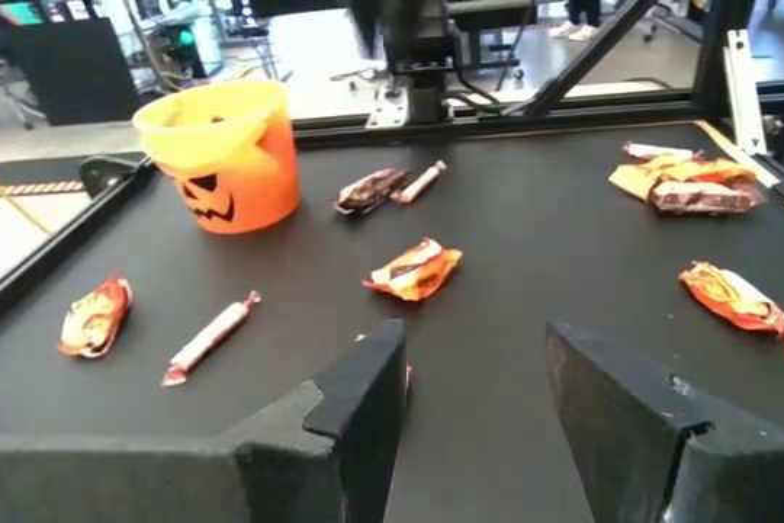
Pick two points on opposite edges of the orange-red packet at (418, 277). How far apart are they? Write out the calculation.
Real span ≈ 4.1 cm
Opposite edges: (403, 253), (429, 294)
Span in the image = √((429 - 403)² + (294 - 253)²) = 49 px
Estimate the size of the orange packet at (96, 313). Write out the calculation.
Real span ≈ 7.3 cm
Opposite edges: (76, 356), (115, 275)
Span in the image = √((115 - 76)² + (356 - 275)²) = 90 px
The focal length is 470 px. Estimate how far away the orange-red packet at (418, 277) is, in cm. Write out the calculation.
Depth = focal length · real span / span in the image = 470 · 4.1 / 49 = 39.3 cm
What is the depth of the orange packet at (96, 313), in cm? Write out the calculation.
Depth = focal length · real span / span in the image = 470 · 7.3 / 90 = 38.1 cm
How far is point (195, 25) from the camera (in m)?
4.469
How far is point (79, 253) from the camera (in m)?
0.473
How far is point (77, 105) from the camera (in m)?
3.548
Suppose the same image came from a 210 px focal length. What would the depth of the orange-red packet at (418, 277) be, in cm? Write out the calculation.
Depth = focal length · real span / span in the image = 210 · 4.1 / 49 = 17.6 cm
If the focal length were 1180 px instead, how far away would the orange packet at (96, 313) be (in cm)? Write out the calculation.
Depth = focal length · real span / span in the image = 1180 · 7.3 / 90 = 95.7 cm
